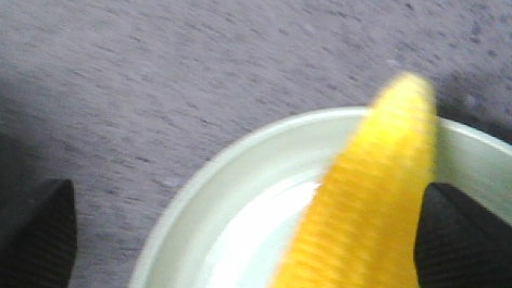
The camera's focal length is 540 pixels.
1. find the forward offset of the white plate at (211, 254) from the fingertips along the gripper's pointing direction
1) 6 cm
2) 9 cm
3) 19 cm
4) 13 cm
2
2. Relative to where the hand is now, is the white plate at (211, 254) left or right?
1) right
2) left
2
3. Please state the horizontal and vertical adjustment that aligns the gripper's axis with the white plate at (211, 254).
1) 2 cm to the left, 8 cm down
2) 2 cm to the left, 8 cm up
1
